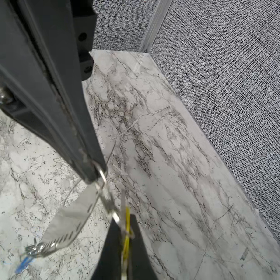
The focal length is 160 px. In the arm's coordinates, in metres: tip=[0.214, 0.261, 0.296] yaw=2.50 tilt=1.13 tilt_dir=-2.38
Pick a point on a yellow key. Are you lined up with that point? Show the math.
Yellow key: pixel (127, 232)
Where the gripper would land if it went straight down: (75, 247)
Gap right in the image: about -0.004 m
Gap up in the image: about -0.007 m, after correcting for the viewing angle (in raw pixels, the point is above the landing spot)
Image right, in the arm's axes = (cos(yaw), sin(yaw)) = (cos(2.50), sin(2.50)) = (-0.801, 0.598)
Image up, in the arm's axes = (-sin(yaw), cos(yaw)) = (-0.598, -0.801)
Move = gap right * image right + gap up * image up = -0.004 * (-0.801, 0.598) + (-0.007) * (-0.598, -0.801) = (0.007, 0.003) m
Goal = tip + move = (0.214, 0.261) + (0.007, 0.003) = (0.221, 0.264) m
Distance to move = sqrt(0.007^2 + 0.003^2) = 0.008 m
Lined up (within 0.02 m)? 0.008 < 0.02, so yes
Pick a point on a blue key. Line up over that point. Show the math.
Blue key: pixel (23, 262)
Where the gripper would land if it went straight down: (75, 247)
Gap right in the image: about -0.082 m
Gap up in the image: about -0.021 m
Image right, in the arm's axes = (cos(yaw), sin(yaw)) = (cos(2.50), sin(2.50)) = (-0.801, 0.598)
Image up, in the arm's axes = (-sin(yaw), cos(yaw)) = (-0.598, -0.801)
Move = gap right * image right + gap up * image up = -0.082 * (-0.801, 0.598) + (-0.021) * (-0.598, -0.801) = (0.078, -0.032) m
Goal = tip + move = (0.214, 0.261) + (0.078, -0.032) = (0.292, 0.229) m
Distance to move = sqrt(0.078^2 + (-0.032)^2) = 0.084 m
Lined up before moving (within 0.02 m)? 0.084 >= 0.02, so no
